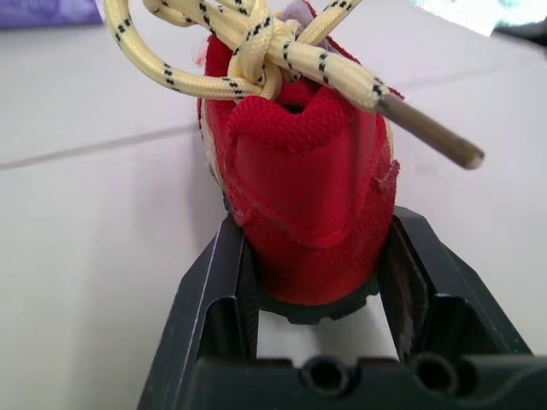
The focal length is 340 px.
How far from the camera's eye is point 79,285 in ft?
0.337

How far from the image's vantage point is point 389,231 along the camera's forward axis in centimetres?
7.9

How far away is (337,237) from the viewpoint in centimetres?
6.7

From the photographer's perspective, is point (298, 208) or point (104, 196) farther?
point (104, 196)

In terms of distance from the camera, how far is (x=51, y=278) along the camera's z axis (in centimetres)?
10.4

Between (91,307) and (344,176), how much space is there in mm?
83

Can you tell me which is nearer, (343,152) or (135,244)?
(343,152)

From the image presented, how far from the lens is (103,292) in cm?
10.1

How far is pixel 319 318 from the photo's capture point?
0.288ft

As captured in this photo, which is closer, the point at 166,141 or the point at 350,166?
the point at 350,166

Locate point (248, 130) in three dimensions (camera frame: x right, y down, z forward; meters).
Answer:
(-0.004, -0.014, 0.061)

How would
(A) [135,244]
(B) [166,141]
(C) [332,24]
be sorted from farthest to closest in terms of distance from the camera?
(B) [166,141]
(A) [135,244]
(C) [332,24]

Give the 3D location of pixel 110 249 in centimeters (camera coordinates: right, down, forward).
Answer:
(-5.5, 1.5, 11.2)

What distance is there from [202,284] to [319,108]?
0.041 meters

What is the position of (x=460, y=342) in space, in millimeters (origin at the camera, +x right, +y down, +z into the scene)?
(36, 27, 63)

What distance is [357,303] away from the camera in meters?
0.088

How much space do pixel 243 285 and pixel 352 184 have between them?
0.030 metres

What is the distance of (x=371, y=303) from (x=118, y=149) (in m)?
0.127

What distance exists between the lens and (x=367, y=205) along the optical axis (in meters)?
0.069

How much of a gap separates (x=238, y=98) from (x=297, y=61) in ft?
0.046

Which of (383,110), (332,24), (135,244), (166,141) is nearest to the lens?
(383,110)

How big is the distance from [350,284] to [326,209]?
25 millimetres

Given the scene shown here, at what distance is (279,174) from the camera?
6.2 centimetres
